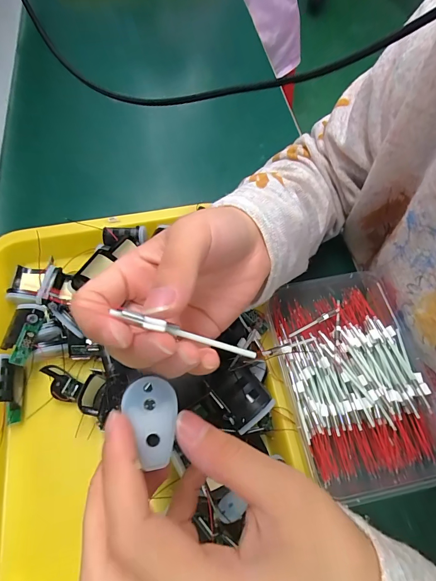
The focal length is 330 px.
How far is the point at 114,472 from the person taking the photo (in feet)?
0.363

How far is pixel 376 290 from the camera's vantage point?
304 millimetres

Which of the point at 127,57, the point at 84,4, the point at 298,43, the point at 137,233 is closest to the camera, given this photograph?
the point at 137,233

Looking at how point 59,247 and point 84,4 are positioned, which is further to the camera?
point 84,4

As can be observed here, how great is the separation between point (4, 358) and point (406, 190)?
1.169ft

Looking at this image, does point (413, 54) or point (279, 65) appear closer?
point (413, 54)

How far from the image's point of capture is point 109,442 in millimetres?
118

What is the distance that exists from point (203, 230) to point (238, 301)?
2.08 inches

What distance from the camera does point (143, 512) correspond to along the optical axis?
104mm

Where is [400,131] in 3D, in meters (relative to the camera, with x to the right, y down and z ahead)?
(0.126, -0.110, 0.229)

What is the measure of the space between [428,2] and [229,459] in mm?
300

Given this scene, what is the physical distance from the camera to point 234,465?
0.127m

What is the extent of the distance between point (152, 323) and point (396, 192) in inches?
9.44

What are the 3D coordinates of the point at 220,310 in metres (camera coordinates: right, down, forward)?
(0.001, 0.012, 0.188)

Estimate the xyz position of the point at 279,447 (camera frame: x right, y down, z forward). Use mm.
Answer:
(47, 121, 256)

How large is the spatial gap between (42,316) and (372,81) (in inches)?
12.72

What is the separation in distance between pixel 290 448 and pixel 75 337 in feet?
0.645

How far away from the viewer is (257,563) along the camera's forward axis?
0.105m

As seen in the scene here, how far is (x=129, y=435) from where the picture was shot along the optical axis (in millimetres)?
121

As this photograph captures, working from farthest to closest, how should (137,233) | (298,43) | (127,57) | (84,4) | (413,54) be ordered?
(298,43)
(127,57)
(84,4)
(137,233)
(413,54)

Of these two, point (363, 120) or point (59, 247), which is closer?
point (363, 120)

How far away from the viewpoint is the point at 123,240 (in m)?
0.299

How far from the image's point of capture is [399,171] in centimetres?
25.0
